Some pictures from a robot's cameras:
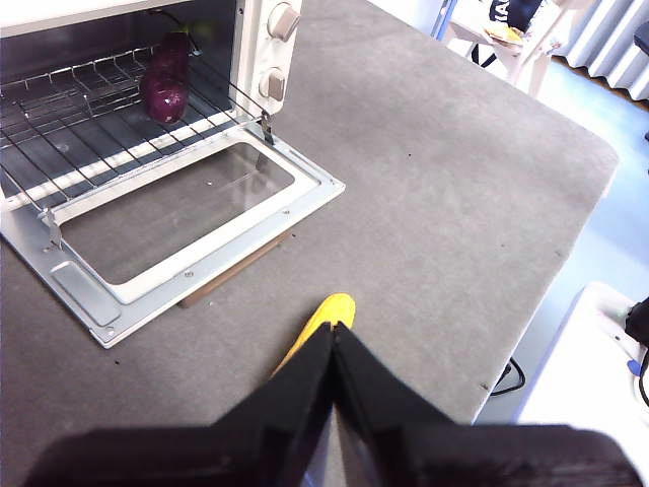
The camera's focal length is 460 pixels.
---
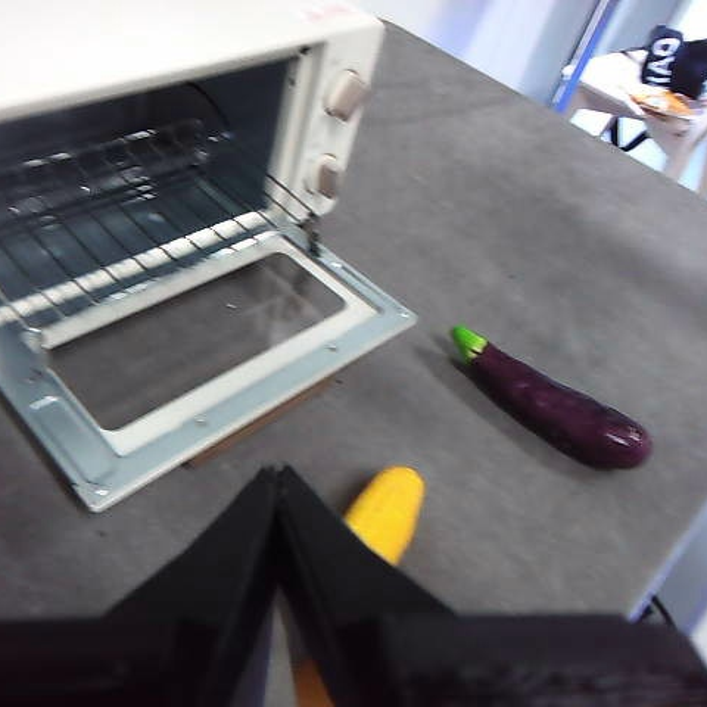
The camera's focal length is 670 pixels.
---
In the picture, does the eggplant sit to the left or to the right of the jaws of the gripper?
Right.
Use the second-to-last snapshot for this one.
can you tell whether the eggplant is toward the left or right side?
Left.
